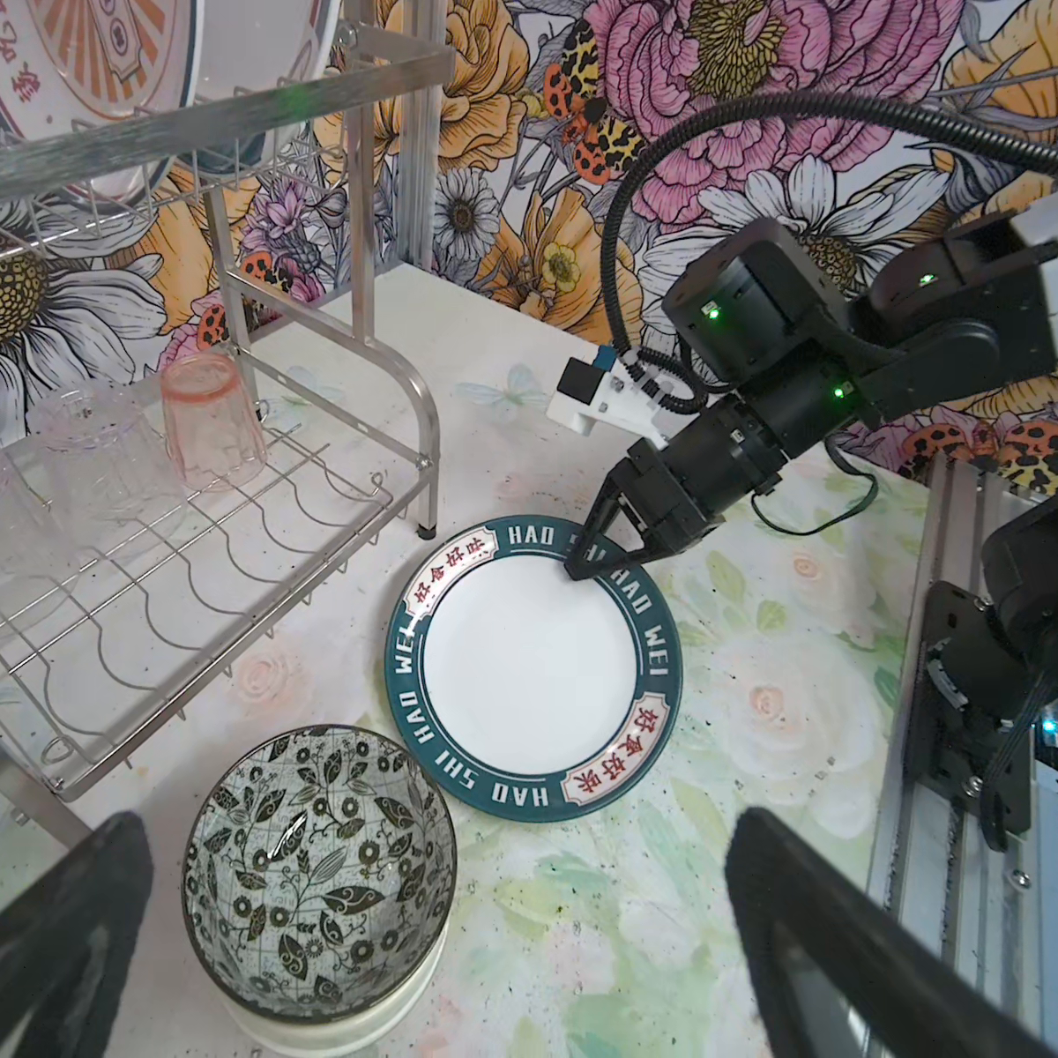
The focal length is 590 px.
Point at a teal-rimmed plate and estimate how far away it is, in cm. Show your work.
Pixel: (531, 670)
Endpoints: (407, 585), (656, 758)
Span in the image = sqrt((656 - 407)^2 + (758 - 585)^2) = 303 px
Physical span ≈ 20.6 cm
Depth = focal length * physical span / span in the image = 590 * 20.6 / 303 = 40.1 cm
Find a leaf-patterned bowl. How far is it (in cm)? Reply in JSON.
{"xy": [319, 875], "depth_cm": 29.8}
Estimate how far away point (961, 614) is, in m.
0.494
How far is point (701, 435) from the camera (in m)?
0.371
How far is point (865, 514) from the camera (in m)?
0.588
